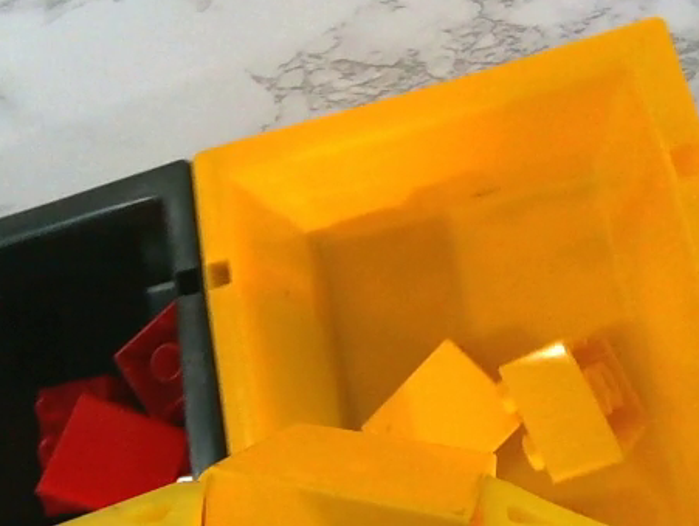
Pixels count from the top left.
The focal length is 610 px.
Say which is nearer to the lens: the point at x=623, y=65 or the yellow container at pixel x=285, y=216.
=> point at x=623, y=65
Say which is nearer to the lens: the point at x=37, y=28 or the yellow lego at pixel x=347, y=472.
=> yellow lego at pixel x=347, y=472
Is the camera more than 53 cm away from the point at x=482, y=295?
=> No.
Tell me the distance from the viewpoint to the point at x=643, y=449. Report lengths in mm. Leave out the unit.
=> 189
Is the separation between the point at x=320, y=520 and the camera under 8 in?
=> Yes.
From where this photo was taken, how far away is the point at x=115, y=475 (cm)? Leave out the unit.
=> 19.3
